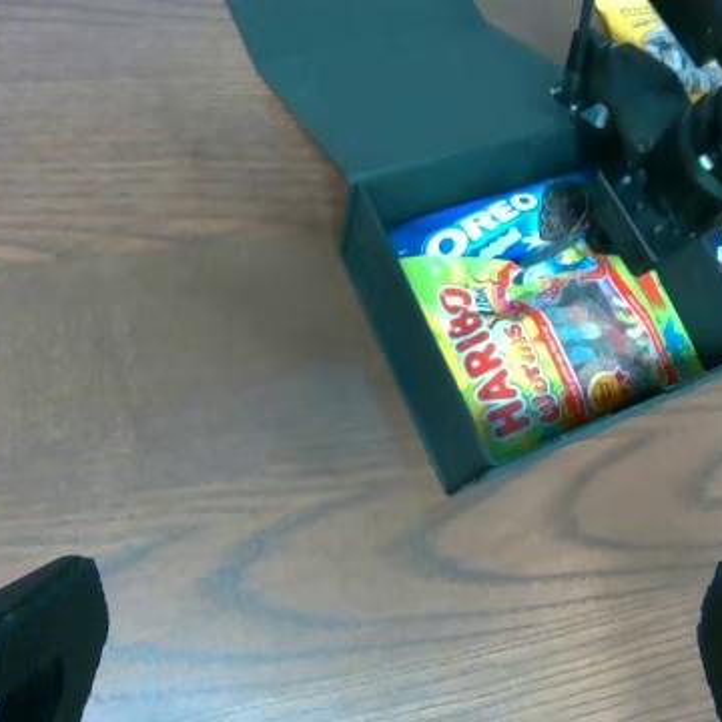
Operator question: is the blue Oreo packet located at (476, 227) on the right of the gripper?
yes

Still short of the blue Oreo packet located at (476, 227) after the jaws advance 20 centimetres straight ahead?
yes

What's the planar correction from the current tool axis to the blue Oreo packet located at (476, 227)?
right: 5.2 centimetres; down: 3.7 centimetres

